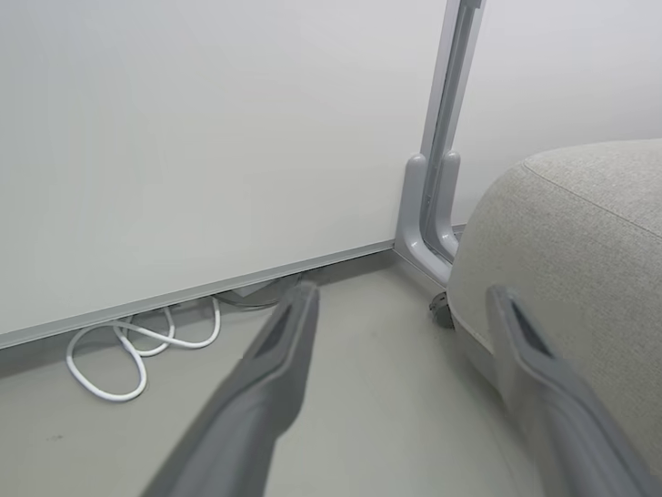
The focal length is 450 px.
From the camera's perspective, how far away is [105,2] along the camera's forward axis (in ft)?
1.53

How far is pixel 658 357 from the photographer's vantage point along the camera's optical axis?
328 millimetres

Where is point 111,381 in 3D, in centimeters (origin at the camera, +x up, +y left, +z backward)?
(-17.4, 28.1, -62.7)

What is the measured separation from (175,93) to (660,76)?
1082 mm

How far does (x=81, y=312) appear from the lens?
61.4 centimetres

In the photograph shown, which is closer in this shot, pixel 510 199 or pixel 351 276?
pixel 510 199

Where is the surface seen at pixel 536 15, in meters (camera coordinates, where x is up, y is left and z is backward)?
(0.394, -0.343, -0.704)

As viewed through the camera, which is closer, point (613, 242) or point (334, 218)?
point (613, 242)

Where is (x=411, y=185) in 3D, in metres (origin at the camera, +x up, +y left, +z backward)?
(0.111, -0.140, -0.769)

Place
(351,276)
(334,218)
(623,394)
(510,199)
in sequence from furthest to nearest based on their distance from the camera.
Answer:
(351,276) → (334,218) → (510,199) → (623,394)

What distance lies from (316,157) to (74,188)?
291 millimetres

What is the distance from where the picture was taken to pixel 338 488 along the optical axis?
0.50 meters

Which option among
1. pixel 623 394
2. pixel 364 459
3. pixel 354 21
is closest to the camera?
pixel 623 394

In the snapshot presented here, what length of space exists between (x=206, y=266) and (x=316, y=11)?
36.5cm

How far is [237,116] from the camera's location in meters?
0.58

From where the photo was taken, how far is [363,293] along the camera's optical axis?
0.81 meters

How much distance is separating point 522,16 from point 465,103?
165 millimetres

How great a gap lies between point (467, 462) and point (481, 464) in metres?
0.02

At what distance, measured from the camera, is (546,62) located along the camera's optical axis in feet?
2.52

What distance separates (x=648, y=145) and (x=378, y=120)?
0.38 meters

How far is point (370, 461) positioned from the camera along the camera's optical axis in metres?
0.53

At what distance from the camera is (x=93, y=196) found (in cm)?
55.1

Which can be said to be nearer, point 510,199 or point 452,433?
point 510,199
